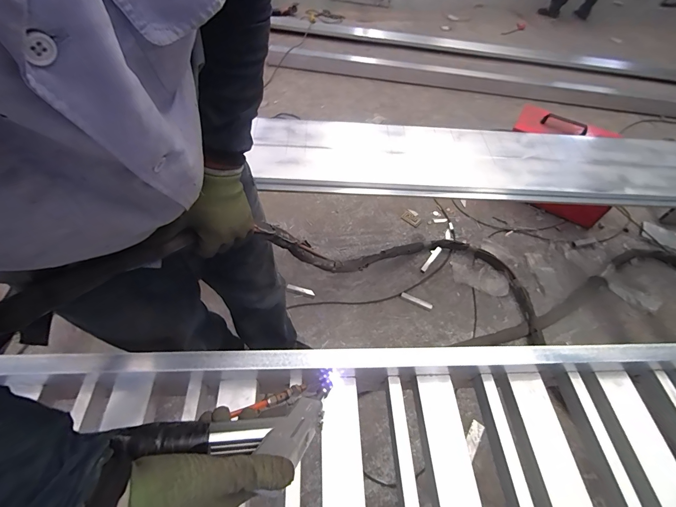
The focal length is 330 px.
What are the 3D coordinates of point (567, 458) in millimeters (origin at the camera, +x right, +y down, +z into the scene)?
(356, 317, 507)

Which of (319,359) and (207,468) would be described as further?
(319,359)

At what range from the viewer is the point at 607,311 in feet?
4.421

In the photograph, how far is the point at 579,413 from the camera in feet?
1.844

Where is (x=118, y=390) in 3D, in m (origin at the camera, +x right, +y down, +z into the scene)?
(-0.353, 0.220, 0.527)

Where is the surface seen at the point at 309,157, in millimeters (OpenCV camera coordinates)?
(-90, -307, 1048)

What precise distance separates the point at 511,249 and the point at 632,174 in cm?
52.7

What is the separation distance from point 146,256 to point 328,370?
332 millimetres

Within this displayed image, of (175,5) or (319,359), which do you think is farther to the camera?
(319,359)

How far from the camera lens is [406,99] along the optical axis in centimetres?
216.2

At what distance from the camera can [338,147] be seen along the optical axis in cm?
109.7

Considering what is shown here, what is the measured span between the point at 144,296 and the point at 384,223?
3.883ft

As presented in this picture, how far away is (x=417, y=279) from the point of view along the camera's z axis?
54.98 inches

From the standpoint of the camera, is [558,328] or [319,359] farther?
[558,328]

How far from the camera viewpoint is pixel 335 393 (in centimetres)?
54.4

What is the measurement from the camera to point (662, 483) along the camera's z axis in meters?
0.488

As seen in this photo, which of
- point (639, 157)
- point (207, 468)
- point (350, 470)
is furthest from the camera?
point (639, 157)

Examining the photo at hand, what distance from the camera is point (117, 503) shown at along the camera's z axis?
261mm

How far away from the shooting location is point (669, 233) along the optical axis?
1.555 meters

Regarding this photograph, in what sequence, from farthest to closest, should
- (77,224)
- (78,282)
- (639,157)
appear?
(639,157) → (78,282) → (77,224)

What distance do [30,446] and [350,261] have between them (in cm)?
92.1

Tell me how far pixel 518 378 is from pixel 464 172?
67.8cm

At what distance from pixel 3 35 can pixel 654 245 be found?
2182mm
